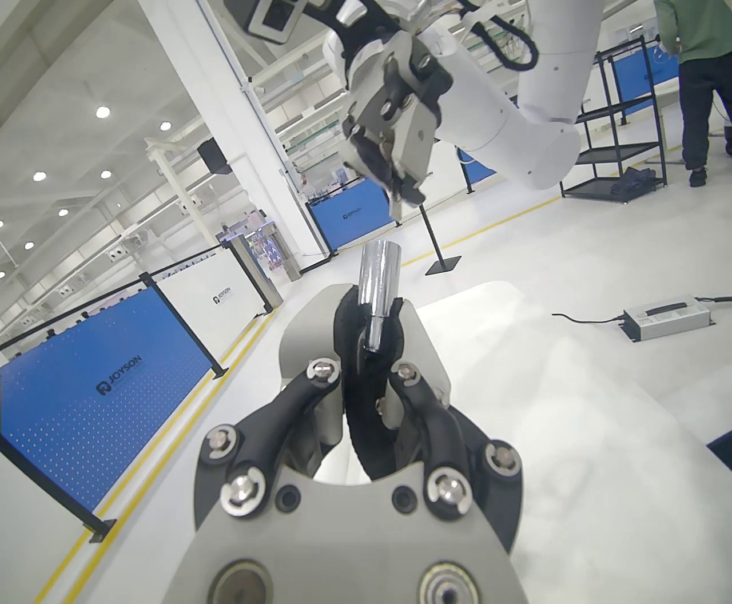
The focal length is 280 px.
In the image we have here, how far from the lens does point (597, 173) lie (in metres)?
2.686

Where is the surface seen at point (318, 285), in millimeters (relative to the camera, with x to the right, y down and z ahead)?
(-472, -319, 4126)

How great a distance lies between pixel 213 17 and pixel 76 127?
2.714m

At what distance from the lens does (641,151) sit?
1.832 metres

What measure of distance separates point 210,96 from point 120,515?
5008 millimetres

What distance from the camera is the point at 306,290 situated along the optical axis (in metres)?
4.258

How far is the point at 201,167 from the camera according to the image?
5.130 meters

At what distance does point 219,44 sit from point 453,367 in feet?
17.377

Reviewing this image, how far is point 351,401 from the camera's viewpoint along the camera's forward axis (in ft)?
0.361

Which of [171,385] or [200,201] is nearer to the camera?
[171,385]

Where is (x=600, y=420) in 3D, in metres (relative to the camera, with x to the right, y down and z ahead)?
(0.283, 0.128, 0.292)

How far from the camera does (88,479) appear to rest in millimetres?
1511

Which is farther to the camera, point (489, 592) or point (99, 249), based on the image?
point (99, 249)

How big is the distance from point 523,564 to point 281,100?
660.2 cm

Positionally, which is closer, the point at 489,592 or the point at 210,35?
the point at 489,592

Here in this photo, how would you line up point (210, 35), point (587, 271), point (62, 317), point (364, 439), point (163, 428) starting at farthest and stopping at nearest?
point (210, 35)
point (163, 428)
point (62, 317)
point (587, 271)
point (364, 439)

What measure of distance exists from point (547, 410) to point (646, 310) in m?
1.187

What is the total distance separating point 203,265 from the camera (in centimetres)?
315.6

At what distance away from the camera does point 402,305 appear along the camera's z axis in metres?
0.126

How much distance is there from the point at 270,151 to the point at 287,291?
2.275 metres

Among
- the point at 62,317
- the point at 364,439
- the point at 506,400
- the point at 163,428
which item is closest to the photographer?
the point at 364,439

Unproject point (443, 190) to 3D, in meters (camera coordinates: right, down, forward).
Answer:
(1.676, -2.099, 4.866)

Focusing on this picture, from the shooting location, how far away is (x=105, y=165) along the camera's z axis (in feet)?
15.173
